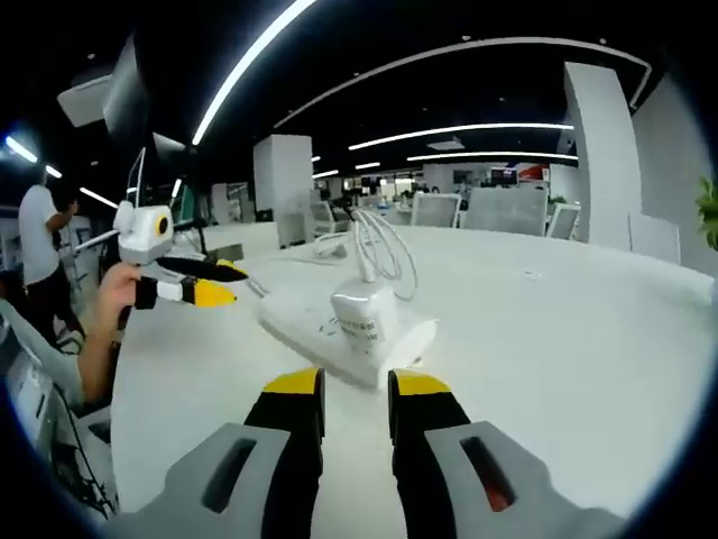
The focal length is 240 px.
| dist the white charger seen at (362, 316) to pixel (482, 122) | 4608 millimeters |
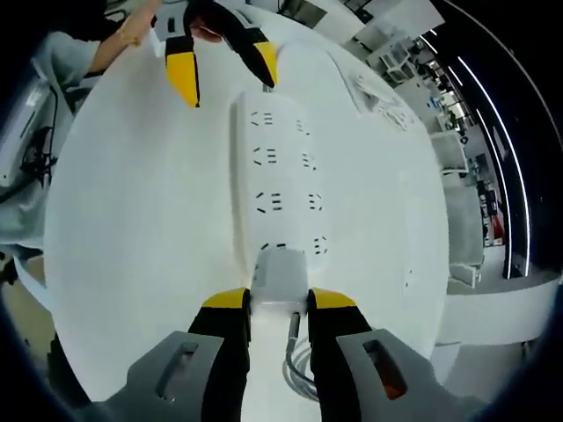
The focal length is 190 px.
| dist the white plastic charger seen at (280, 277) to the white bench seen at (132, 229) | 139 millimeters |
